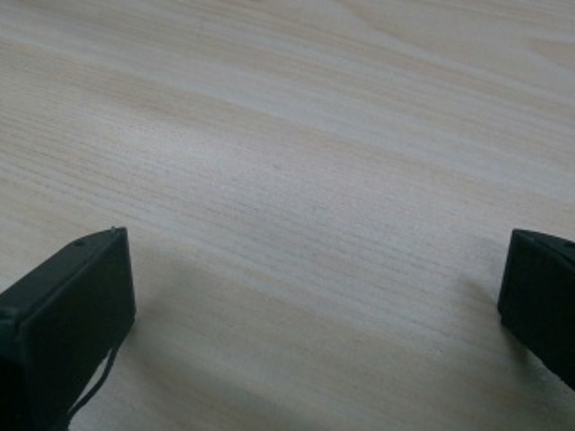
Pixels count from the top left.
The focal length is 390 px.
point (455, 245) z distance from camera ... 0.11 metres.
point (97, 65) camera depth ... 0.14 metres.
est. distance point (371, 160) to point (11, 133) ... 0.12 metres.
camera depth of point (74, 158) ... 0.12 metres.
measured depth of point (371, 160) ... 0.12 metres.
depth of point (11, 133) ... 0.13 metres.
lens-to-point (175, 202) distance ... 0.11 metres.
